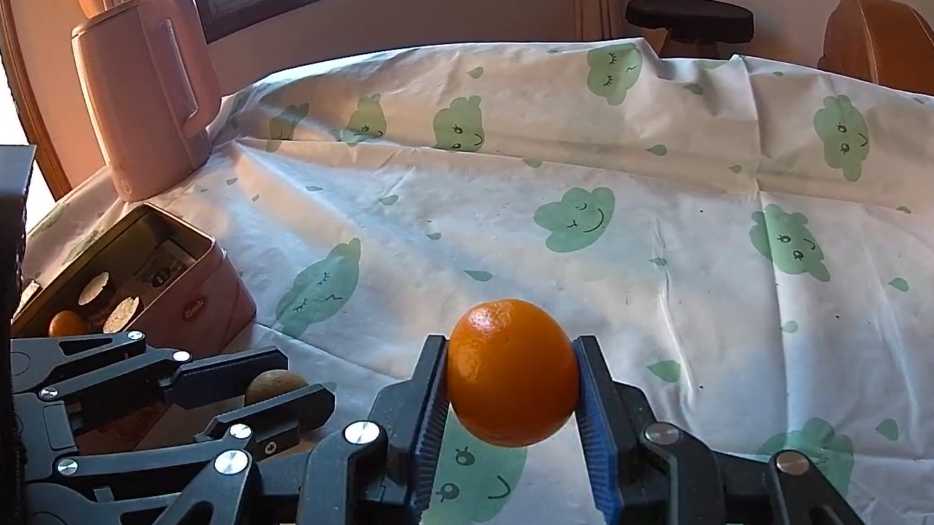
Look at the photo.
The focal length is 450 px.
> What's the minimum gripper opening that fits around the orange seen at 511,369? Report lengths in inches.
Around 1.3 in, I'd say.
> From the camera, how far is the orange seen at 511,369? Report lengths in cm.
I'd estimate 9.9 cm.
